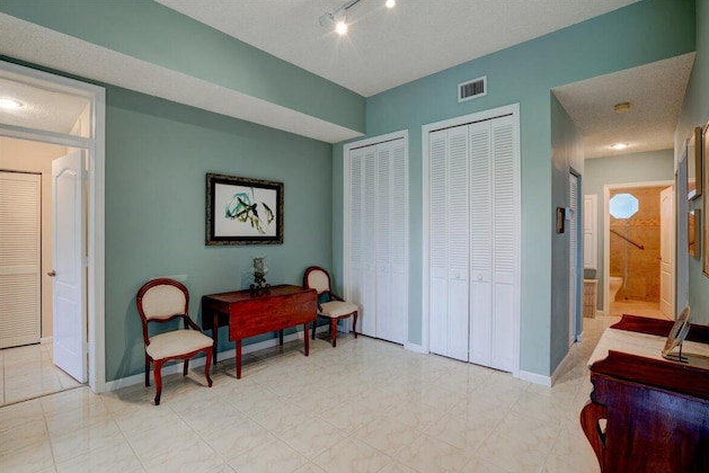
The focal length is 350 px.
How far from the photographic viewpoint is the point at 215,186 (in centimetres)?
357

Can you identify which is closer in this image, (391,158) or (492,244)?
(492,244)

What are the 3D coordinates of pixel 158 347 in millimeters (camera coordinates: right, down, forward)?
(-1528, 866, 2758)

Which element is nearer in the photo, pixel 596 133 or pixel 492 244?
pixel 492 244

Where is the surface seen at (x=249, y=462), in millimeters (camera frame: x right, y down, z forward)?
(-600, 1296, 2023)

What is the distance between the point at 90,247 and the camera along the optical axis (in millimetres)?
2855

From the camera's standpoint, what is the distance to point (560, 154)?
3.28 metres

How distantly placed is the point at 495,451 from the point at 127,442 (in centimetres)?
227

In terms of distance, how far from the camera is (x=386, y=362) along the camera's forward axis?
358 cm

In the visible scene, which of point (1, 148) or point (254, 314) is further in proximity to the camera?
point (1, 148)

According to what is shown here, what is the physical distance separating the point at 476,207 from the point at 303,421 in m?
2.40

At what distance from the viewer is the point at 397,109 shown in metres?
4.03

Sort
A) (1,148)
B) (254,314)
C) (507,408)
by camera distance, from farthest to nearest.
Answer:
(1,148) > (254,314) > (507,408)

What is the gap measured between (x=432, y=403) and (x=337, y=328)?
2.16 metres

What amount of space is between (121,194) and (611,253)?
8.54 meters

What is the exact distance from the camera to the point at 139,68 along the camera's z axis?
2610 millimetres

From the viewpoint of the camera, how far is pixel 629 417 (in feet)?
4.27

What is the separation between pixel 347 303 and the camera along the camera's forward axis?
4300 millimetres

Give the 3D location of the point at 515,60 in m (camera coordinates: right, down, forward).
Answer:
(1.44, -1.58, 3.13)

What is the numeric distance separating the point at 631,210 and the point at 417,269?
5.90 metres

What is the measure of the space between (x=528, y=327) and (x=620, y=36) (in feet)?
7.86

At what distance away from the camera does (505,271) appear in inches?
128

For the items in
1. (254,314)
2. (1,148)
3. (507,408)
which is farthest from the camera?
(1,148)
